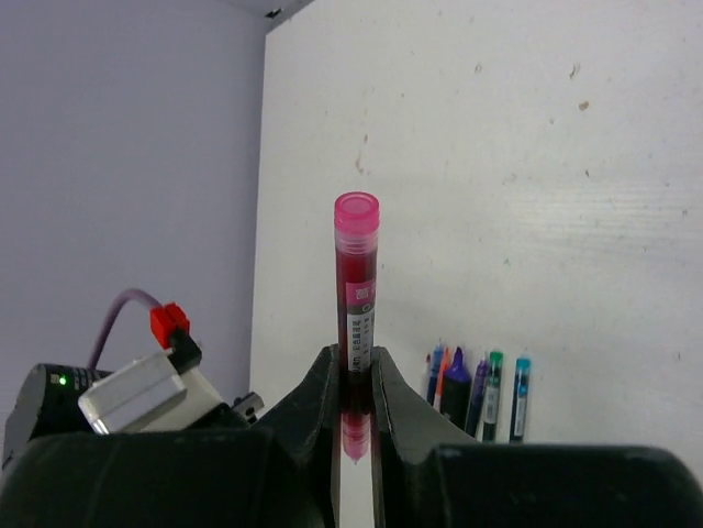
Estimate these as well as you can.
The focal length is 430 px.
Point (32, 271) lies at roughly 61.0 centimeters from the camera.
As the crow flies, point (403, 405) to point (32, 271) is 70.6 centimeters.
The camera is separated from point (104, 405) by 19.6 centimeters.
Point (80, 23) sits 59.8 centimeters from the camera.
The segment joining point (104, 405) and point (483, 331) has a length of 28.3 centimeters.
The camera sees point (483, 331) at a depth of 36.9 centimeters.
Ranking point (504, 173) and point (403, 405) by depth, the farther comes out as point (504, 173).
